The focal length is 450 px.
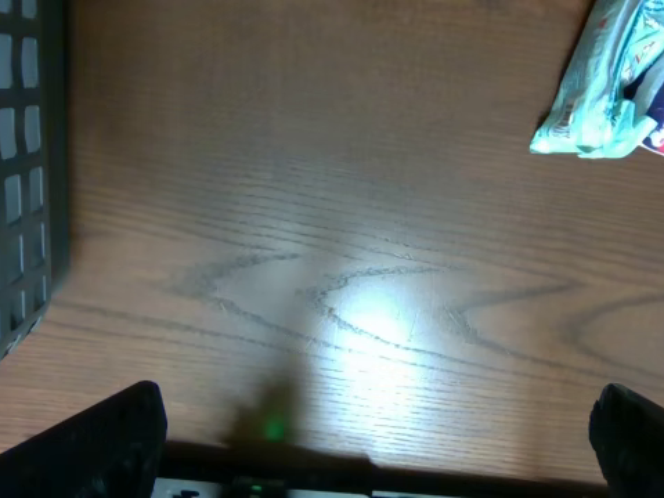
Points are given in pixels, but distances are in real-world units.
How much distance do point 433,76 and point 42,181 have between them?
10.22 inches

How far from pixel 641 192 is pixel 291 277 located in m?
0.27

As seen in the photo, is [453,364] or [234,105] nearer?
[234,105]

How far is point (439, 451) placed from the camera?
15.70 inches

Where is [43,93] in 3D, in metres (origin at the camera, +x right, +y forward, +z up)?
(-0.172, 0.285, 0.093)

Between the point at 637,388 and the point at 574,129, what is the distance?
0.25 m

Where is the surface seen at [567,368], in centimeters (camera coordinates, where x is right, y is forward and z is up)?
(19.9, 36.0, -10.1)

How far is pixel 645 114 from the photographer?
0.793 feet

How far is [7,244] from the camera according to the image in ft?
0.90

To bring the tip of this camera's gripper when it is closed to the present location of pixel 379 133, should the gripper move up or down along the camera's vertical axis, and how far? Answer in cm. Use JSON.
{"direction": "up", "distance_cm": 11.4}

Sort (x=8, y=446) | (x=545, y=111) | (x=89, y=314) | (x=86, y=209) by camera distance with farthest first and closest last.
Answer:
(x=8, y=446)
(x=89, y=314)
(x=86, y=209)
(x=545, y=111)

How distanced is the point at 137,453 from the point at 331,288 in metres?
0.26

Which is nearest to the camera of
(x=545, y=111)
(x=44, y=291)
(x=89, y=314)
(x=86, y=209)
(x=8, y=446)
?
(x=545, y=111)

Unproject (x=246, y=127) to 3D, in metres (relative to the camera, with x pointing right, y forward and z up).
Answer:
(-0.058, 0.320, 0.084)

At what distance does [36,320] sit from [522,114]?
0.36 metres

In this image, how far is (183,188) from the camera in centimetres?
33.9

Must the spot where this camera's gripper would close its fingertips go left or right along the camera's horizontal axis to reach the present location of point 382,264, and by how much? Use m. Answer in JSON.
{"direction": "right", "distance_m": 0.031}

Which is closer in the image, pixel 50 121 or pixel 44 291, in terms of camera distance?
pixel 50 121

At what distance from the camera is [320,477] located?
41.1cm

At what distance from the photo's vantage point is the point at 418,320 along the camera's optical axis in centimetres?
35.7

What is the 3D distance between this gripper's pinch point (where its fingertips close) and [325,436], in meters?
0.34

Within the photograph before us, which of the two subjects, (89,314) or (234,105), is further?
(89,314)

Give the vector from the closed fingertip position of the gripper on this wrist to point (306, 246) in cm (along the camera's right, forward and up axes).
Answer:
(-2.7, 25.0, 3.6)

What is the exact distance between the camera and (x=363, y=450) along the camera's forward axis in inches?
15.96

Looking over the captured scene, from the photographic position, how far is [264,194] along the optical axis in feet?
1.10

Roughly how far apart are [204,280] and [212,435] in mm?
151

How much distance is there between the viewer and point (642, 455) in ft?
0.24
